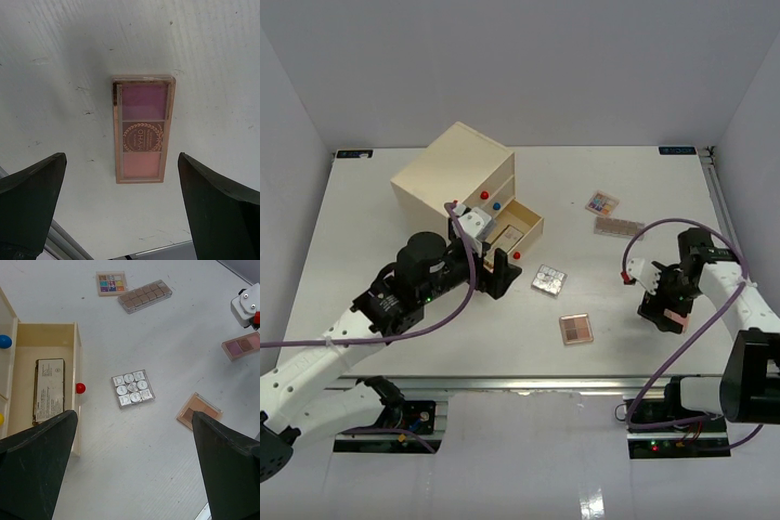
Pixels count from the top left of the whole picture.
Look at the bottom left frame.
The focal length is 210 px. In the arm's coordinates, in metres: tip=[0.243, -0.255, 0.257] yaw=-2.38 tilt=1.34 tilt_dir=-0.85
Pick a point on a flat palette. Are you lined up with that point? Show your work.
Flat palette: at (48, 390)
Where the gripper would land if it went straight down: (118, 462)
Gap right in the picture: about -0.133 m
Gap up in the picture: about 0.121 m
Picture right, in the arm's axes = (cos(yaw), sin(yaw)) = (cos(-2.38), sin(-2.38)) = (-0.724, -0.690)
Picture up, in the arm's axes = (-sin(yaw), cos(yaw)) = (0.690, -0.724)
Move = gap right * picture right + gap up * picture up = -0.133 * (-0.724, -0.690) + 0.121 * (0.690, -0.724) = (0.180, 0.004) m
Target = tip + move = (0.243, -0.255) + (0.180, 0.004) = (0.423, -0.251) m
Distance to move = sqrt(0.180^2 + 0.004^2) = 0.180 m
Lined up (within 0.02 m)? 0.180 >= 0.02, so no
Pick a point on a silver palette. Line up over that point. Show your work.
Silver palette: at (131, 388)
Where the gripper would land if it went straight down: (118, 462)
Gap right in the picture: about 0.019 m
Gap up in the picture: about 0.134 m
Picture right, in the arm's axes = (cos(yaw), sin(yaw)) = (cos(-2.38), sin(-2.38)) = (-0.724, -0.690)
Picture up, in the arm's axes = (-sin(yaw), cos(yaw)) = (0.690, -0.724)
Move = gap right * picture right + gap up * picture up = 0.019 * (-0.724, -0.690) + 0.134 * (0.690, -0.724) = (0.079, -0.110) m
Target = tip + move = (0.243, -0.255) + (0.079, -0.110) = (0.322, -0.365) m
Distance to move = sqrt(0.079^2 + (-0.110)^2) = 0.135 m
Lined up to begin with (within 0.02 m)? 0.135 >= 0.02, so no
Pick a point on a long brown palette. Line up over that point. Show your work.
Long brown palette: at (145, 295)
Where the gripper would land if it went straight down: (118, 462)
Gap right in the picture: about 0.045 m
Gap up in the picture: about 0.377 m
Picture right, in the arm's axes = (cos(yaw), sin(yaw)) = (cos(-2.38), sin(-2.38)) = (-0.724, -0.690)
Picture up, in the arm's axes = (-sin(yaw), cos(yaw)) = (0.690, -0.724)
Move = gap right * picture right + gap up * picture up = 0.045 * (-0.724, -0.690) + 0.377 * (0.690, -0.724) = (0.228, -0.304) m
Target = tip + move = (0.243, -0.255) + (0.228, -0.304) = (0.471, -0.559) m
Distance to move = sqrt(0.228^2 + (-0.304)^2) = 0.380 m
Lined up to begin with (within 0.02 m)? 0.380 >= 0.02, so no
